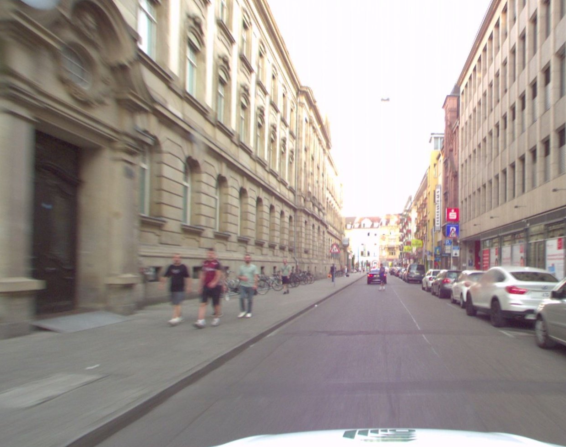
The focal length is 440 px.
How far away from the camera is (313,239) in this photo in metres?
46.4

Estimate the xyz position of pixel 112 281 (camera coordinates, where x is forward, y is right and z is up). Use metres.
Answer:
(11.80, -3.95, -1.44)

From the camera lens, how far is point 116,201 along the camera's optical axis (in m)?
12.1

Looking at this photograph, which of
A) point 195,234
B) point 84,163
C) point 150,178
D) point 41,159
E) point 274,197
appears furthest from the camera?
point 274,197

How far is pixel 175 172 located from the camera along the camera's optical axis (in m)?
17.9

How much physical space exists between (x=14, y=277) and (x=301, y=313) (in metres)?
8.36

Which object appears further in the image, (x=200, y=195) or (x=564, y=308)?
(x=200, y=195)

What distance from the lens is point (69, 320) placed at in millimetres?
10371

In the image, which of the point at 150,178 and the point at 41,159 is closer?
the point at 41,159

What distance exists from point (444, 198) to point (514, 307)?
39536 millimetres

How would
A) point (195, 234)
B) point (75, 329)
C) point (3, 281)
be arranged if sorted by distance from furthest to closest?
point (195, 234)
point (75, 329)
point (3, 281)

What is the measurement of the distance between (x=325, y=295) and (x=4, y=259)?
659 inches

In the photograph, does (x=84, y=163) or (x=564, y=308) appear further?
(x=84, y=163)

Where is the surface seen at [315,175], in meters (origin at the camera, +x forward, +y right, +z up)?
(48.14, 3.87, 5.02)

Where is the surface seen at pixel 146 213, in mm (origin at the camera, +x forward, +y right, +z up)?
(16584, -4424, 254)

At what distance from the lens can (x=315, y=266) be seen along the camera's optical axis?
4475 centimetres

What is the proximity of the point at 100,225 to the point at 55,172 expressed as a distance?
57.8 inches

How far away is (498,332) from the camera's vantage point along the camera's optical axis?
9.54 metres

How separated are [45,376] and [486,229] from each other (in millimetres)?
28984

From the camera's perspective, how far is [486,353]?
23.2 feet

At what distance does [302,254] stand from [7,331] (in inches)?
1291

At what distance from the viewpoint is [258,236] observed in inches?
1169

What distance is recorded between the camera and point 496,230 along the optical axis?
27280 millimetres
